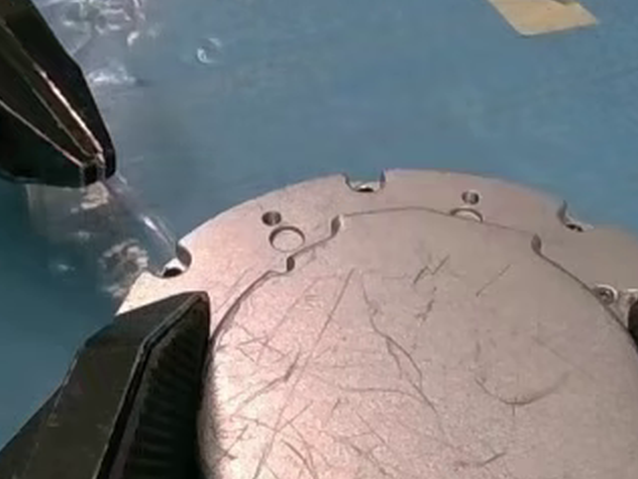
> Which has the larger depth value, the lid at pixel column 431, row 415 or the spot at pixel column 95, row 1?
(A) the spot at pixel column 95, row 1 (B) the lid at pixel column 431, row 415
A
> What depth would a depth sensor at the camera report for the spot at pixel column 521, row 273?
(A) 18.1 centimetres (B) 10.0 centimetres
B
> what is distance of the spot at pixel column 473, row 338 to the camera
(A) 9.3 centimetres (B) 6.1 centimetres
A
